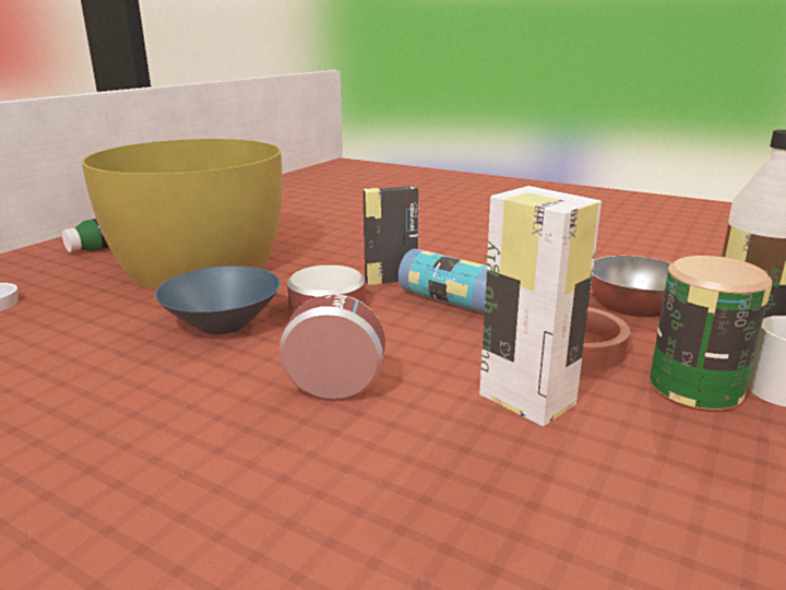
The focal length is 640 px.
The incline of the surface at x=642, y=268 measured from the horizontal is 73 deg.
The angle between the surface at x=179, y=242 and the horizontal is 79 deg.
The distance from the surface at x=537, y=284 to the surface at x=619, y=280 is 33 cm.
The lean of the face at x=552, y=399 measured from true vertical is 0 deg.
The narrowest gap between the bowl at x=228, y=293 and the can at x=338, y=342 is 9 cm.
